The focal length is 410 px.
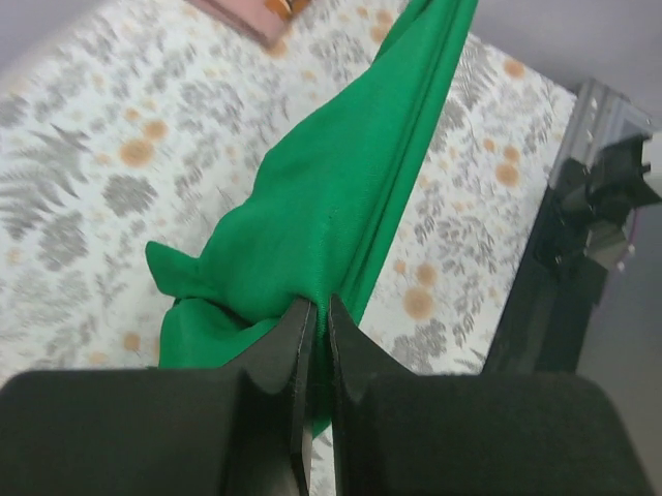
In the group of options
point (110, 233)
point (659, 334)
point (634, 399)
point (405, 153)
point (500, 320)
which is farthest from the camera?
point (659, 334)

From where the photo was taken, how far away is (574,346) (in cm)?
54.6

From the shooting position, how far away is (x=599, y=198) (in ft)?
1.698

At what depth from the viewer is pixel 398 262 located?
0.537 m

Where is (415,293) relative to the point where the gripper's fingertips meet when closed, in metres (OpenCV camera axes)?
(0.122, 0.037, 0.379)

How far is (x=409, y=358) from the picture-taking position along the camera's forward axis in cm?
50.0

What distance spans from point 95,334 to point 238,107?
34.3 centimetres

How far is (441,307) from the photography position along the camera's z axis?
52.9 cm

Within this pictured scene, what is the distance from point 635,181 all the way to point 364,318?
359 millimetres

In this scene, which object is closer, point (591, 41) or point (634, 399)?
point (634, 399)

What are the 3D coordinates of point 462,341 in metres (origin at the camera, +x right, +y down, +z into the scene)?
(0.180, 0.115, 0.520)

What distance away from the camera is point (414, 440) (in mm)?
36

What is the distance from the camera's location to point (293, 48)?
61.6 centimetres

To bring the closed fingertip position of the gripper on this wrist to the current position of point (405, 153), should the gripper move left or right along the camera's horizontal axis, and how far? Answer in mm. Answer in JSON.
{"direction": "right", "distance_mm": 34}

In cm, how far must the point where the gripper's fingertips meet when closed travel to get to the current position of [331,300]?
1.7

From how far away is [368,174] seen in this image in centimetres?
15.1

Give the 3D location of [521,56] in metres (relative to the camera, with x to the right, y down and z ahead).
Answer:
(0.363, -0.356, 0.731)

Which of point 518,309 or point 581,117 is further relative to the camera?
point 581,117

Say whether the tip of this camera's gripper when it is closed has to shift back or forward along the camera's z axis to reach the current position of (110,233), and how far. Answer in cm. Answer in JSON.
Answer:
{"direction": "forward", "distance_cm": 33.1}

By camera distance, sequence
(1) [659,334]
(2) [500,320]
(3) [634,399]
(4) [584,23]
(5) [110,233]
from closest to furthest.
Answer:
(3) [634,399], (5) [110,233], (2) [500,320], (1) [659,334], (4) [584,23]

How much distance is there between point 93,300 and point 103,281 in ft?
0.076

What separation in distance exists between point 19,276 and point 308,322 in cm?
47.2

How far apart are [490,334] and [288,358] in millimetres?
505

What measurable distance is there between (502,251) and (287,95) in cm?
38.1

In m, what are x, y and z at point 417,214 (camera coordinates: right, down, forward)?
(0.132, -0.052, 0.566)

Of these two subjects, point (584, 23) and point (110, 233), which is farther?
point (584, 23)

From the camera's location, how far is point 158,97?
0.548 meters
